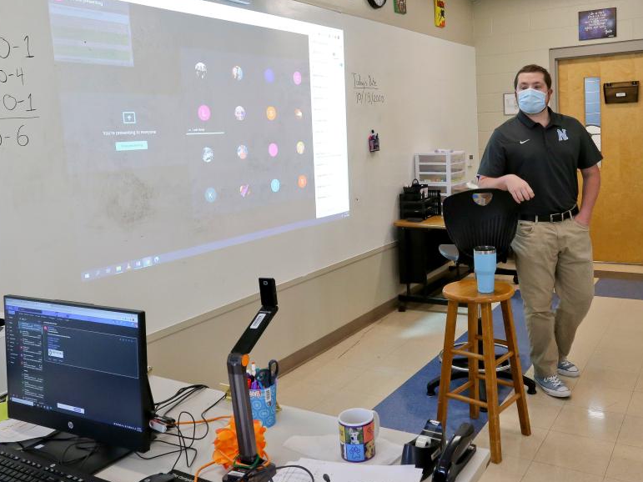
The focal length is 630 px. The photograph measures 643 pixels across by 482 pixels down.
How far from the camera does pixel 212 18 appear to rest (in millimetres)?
3244

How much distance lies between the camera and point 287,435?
169 cm

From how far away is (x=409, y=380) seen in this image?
12.6 ft

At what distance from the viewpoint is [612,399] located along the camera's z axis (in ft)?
11.4

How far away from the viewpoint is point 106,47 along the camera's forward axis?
271 cm

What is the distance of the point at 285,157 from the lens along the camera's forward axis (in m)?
3.83

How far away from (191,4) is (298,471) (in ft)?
8.09

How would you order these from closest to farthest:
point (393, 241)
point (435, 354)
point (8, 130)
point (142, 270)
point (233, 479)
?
1. point (233, 479)
2. point (8, 130)
3. point (142, 270)
4. point (435, 354)
5. point (393, 241)

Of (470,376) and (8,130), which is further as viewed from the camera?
(470,376)

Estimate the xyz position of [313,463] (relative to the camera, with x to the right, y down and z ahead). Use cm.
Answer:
(-2, 53, 149)

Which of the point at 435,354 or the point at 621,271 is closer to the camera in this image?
the point at 435,354

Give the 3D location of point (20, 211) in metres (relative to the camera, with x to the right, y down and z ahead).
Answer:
(-1.18, -0.12, 2.40)

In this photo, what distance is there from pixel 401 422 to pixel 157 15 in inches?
93.0

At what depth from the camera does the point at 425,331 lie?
478 centimetres

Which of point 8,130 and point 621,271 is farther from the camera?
point 621,271

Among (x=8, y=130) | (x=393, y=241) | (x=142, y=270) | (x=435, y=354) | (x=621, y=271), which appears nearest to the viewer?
(x=8, y=130)

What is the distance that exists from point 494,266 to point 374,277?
212cm

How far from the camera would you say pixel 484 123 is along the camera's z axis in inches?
273

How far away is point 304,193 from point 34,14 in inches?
78.7

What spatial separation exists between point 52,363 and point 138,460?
13.6 inches

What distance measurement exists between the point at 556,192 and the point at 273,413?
7.08 feet

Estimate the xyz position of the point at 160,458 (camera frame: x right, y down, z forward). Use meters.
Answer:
(-0.42, 0.56, 1.61)

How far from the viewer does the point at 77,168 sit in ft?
8.56
